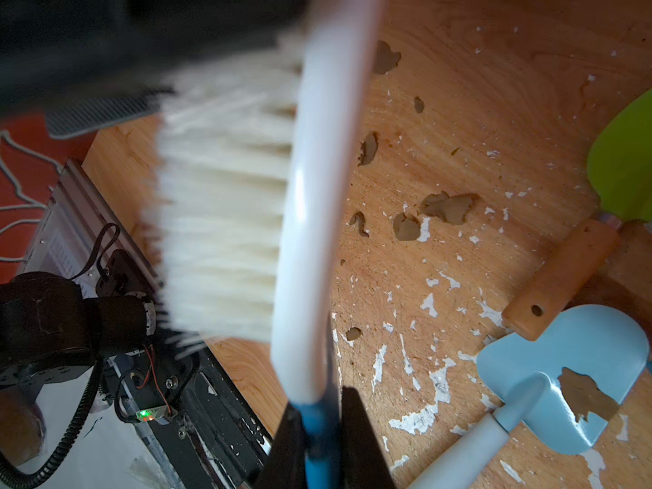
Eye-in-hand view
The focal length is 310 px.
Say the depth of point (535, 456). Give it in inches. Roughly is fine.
8 inches

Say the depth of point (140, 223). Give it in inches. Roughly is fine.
16 inches

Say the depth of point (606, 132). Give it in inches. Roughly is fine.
8 inches

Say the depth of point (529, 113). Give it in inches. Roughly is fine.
9 inches

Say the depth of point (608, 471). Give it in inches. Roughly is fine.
8 inches

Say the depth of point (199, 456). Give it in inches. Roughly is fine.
13 inches

